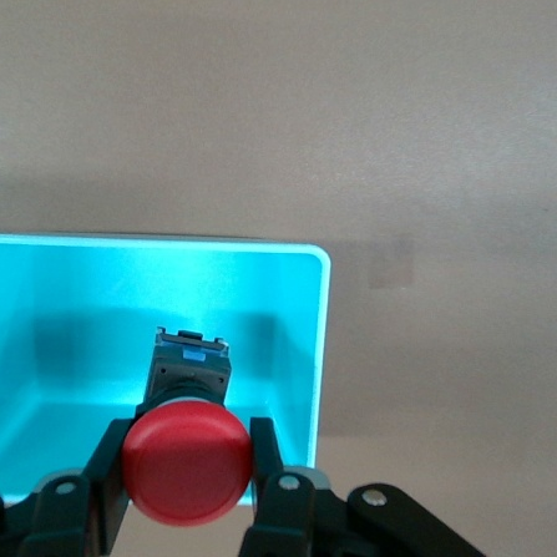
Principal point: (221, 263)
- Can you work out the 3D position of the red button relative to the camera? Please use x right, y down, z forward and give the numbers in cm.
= [-1.0, 5.3, 13.3]
